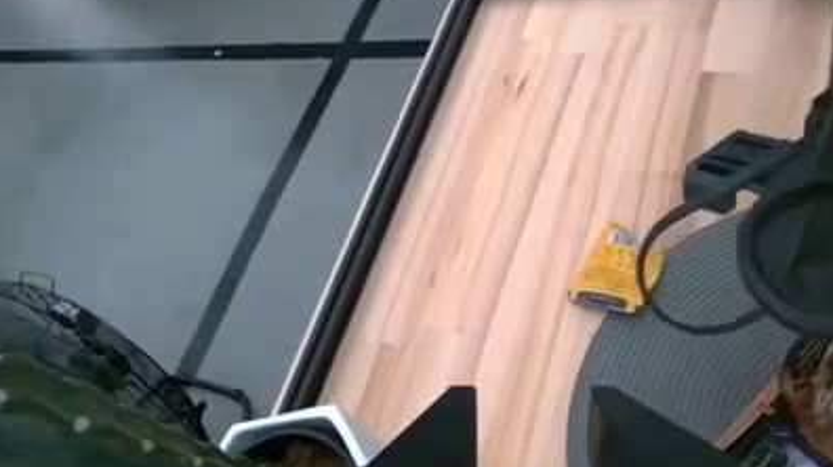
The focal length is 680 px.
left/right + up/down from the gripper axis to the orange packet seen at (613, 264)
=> right by 97 mm; down by 96 mm
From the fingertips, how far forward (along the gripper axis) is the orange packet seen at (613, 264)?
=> 408 mm
